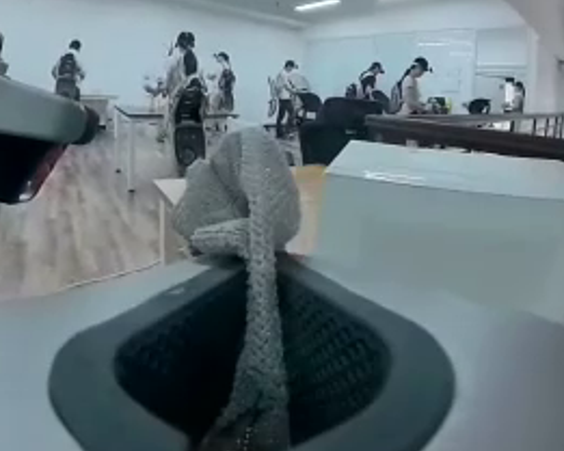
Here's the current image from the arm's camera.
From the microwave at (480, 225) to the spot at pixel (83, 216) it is 2.739 m.
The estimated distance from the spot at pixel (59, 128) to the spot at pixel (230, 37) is 6.002 m.
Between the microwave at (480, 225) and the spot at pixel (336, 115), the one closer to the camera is the microwave at (480, 225).
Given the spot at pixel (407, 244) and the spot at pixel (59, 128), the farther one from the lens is the spot at pixel (407, 244).
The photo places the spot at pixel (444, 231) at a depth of 0.414 m.
